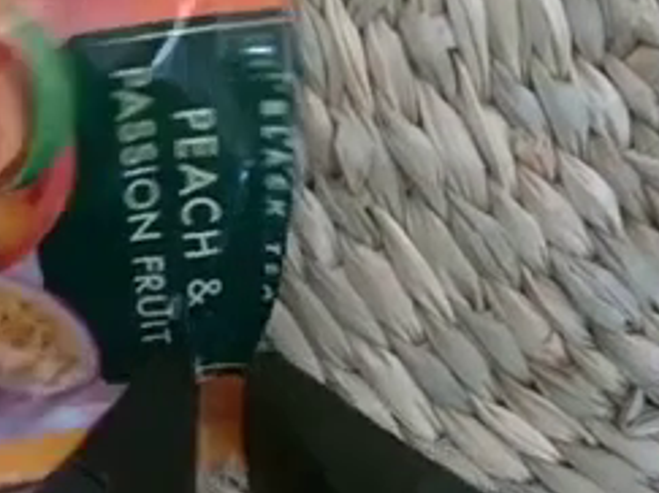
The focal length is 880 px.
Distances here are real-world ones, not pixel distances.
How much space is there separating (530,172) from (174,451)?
55mm

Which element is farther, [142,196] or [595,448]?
[595,448]

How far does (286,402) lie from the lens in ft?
0.299

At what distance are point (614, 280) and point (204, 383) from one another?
0.049 metres

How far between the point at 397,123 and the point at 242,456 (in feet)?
0.140

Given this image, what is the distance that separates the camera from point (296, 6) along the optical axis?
100mm

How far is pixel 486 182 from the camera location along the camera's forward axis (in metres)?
0.109

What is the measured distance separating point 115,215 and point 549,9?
2.10 inches

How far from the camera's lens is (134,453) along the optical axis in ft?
0.246

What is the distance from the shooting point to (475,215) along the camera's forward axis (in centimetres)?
10.9

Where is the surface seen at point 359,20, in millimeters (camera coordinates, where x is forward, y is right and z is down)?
(102, 3, -26)

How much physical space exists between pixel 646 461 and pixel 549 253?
2.9 cm

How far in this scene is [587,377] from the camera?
114 millimetres

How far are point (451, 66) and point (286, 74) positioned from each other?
2.1 centimetres

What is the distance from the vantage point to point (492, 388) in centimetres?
11.3

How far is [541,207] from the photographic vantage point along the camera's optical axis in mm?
110

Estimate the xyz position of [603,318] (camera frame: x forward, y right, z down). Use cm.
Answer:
(11.3, 3.1, 0.8)

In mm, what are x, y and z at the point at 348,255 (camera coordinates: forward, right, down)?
(108, 2, 1)

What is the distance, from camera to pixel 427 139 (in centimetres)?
10.6
